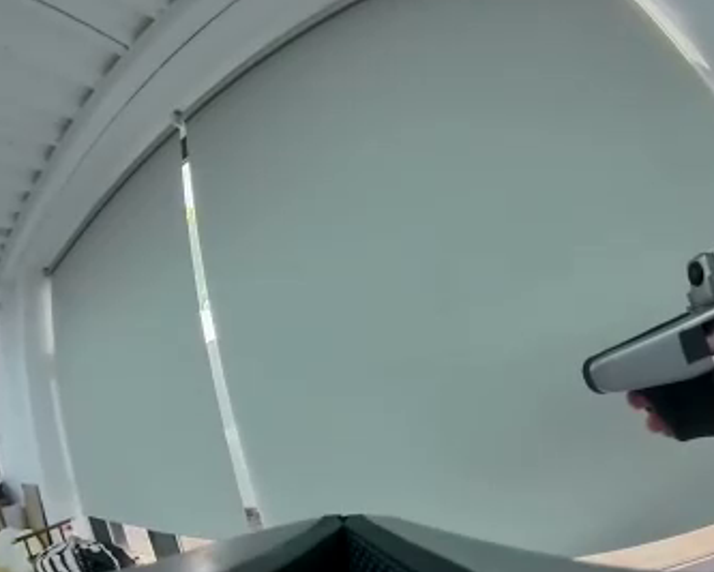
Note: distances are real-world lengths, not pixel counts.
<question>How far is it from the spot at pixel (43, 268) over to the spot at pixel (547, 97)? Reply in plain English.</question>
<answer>The direct distance between the spot at pixel (43, 268) and the spot at pixel (547, 97) works out to 320.2cm.</answer>
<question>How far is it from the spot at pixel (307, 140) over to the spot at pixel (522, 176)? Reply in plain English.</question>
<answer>The direct distance between the spot at pixel (307, 140) and the spot at pixel (522, 176) works out to 68.9cm.</answer>
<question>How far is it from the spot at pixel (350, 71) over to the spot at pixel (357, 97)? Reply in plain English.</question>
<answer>The direct distance between the spot at pixel (350, 71) and the spot at pixel (357, 97) works out to 13.2cm.</answer>
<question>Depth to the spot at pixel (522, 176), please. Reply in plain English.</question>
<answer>The spot at pixel (522, 176) lies at roughly 80.5cm from the camera.</answer>
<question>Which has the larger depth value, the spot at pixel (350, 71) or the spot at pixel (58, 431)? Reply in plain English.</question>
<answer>Comparing the spot at pixel (350, 71) with the spot at pixel (58, 431), the object at greater depth is the spot at pixel (58, 431).</answer>
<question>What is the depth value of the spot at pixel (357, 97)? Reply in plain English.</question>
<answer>The distance between the lens and the spot at pixel (357, 97) is 105.0cm.</answer>
